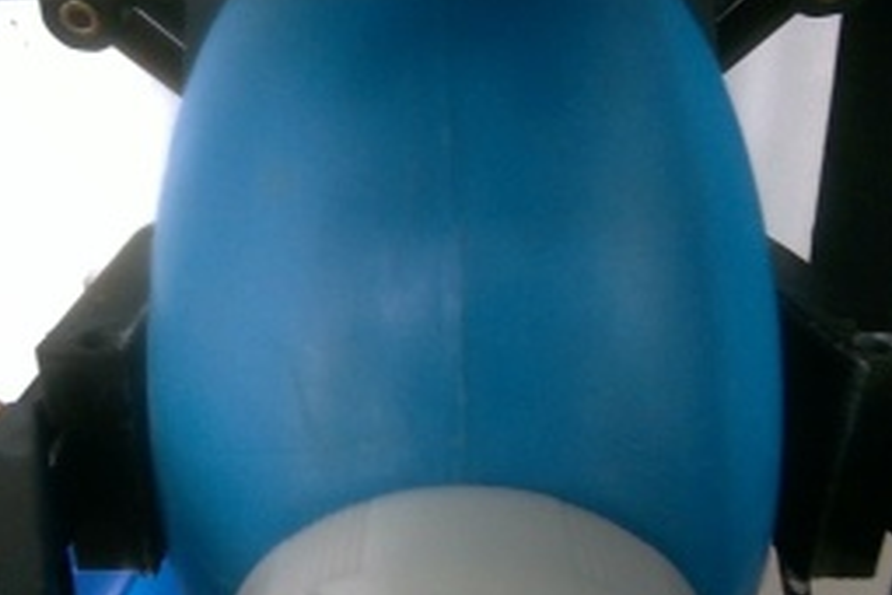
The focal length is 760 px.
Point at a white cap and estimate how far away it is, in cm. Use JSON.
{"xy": [456, 572], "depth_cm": 5.4}
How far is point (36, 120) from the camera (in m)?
0.270
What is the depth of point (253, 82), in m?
0.068
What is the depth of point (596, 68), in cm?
6.3
